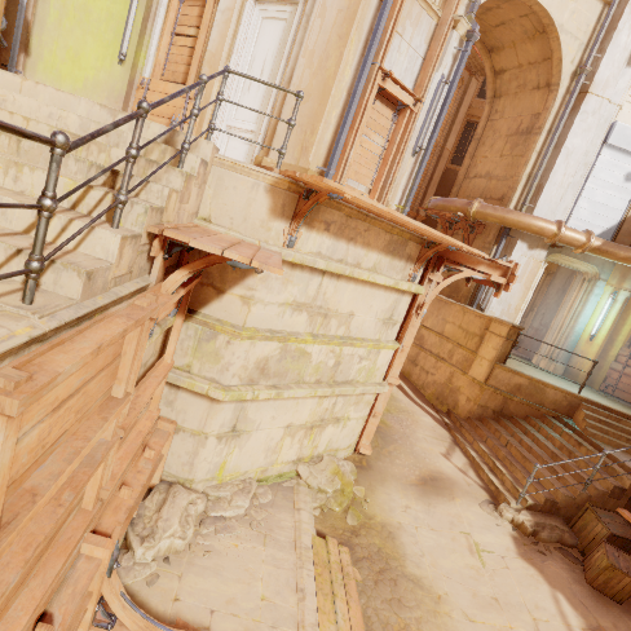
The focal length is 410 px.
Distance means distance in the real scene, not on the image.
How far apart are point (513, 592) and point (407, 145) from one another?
9.00 metres

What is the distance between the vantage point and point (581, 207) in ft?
43.5

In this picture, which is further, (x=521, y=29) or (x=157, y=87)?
(x=521, y=29)

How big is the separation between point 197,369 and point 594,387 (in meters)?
13.3

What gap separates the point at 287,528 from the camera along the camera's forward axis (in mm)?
6631

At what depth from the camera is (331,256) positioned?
6.59 metres

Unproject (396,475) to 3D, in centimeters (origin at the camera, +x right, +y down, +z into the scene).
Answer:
(170, 347, 924)

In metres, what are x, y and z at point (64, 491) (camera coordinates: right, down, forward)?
(-1.82, 1.28, 2.85)

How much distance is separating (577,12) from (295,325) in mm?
12512

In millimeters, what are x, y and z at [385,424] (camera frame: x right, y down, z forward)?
(1762, 2824, 10974)

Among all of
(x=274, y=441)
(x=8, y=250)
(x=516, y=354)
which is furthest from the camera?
(x=516, y=354)

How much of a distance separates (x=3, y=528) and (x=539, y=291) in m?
17.5

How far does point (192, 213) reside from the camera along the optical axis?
5205 mm

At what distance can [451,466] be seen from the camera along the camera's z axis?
33.5 ft

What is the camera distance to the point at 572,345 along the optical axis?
1425 centimetres

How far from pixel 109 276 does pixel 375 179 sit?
784 cm

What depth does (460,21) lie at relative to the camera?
914cm

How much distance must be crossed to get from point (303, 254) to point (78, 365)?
13.7 ft

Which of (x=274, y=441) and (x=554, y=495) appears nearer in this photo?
(x=274, y=441)

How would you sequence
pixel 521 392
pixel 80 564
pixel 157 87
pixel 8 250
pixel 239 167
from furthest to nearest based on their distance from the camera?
pixel 521 392 → pixel 157 87 → pixel 239 167 → pixel 80 564 → pixel 8 250

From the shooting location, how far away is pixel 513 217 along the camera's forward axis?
1263cm

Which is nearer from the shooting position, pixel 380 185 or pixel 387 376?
pixel 387 376

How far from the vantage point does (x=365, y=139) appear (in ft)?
29.6
